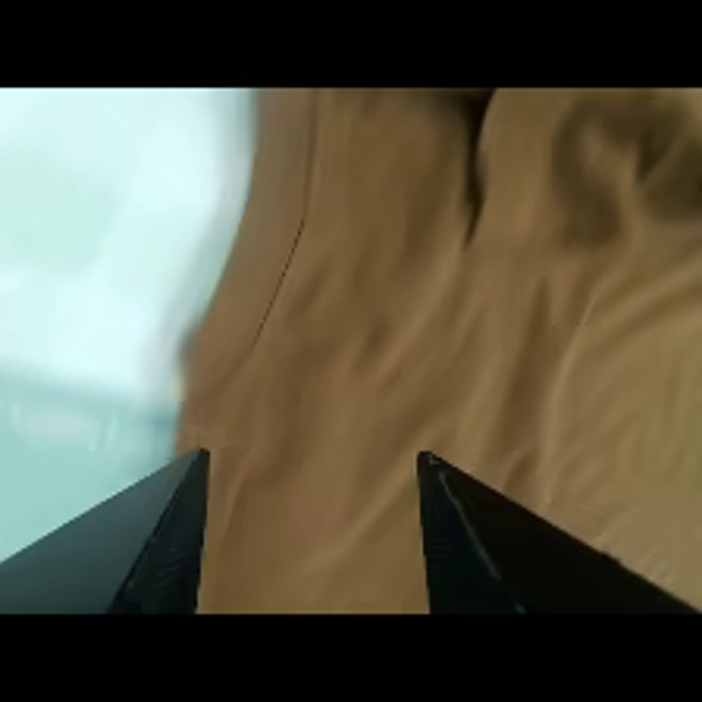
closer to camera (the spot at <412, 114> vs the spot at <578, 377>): spot at <412, 114>
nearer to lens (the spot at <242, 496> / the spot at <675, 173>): spot at <242, 496>
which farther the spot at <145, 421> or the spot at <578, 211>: spot at <578, 211>
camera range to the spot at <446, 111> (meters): 0.310
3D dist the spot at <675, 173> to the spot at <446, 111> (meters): 0.145
